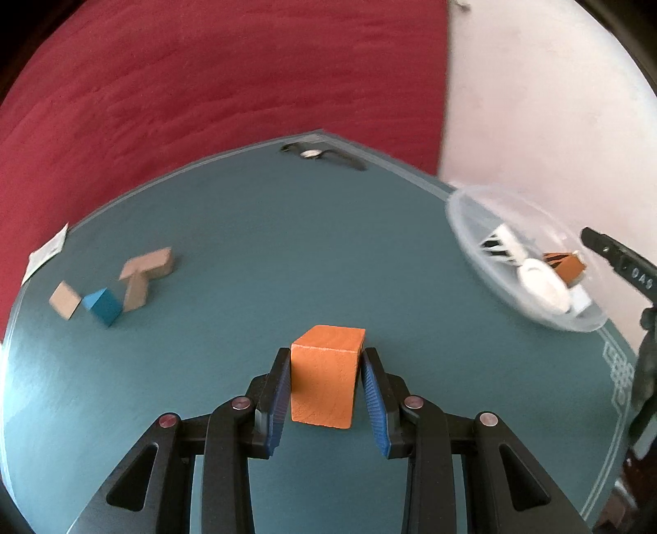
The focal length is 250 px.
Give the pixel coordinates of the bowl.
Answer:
[464, 213]

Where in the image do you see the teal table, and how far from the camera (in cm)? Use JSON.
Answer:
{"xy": [288, 246], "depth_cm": 23.0}

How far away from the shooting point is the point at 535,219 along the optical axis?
25.9cm

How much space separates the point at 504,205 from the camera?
0.271 meters

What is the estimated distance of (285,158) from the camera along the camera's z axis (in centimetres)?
39.1

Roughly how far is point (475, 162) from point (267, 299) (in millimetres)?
882

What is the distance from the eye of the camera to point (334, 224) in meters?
0.253

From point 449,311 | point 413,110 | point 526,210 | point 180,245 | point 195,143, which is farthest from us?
point 413,110

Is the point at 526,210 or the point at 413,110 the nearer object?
the point at 526,210

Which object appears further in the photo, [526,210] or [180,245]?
[526,210]

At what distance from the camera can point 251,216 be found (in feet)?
0.878

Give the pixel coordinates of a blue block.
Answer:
(103,306)

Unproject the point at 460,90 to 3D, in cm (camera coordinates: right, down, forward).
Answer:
(44.5, -68.0, 58.9)

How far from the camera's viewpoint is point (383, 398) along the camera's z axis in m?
0.082

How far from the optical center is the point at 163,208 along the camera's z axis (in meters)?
0.300

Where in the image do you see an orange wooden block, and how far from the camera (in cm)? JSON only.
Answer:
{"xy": [325, 382], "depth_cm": 11.0}

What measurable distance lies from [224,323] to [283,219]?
0.441 ft

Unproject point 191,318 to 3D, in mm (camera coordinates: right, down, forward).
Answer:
(-108, 23, 176)

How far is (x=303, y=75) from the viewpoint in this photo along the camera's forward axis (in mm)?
416

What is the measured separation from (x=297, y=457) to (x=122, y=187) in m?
0.566

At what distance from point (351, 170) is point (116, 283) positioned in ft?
1.137

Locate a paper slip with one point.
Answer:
(45, 254)
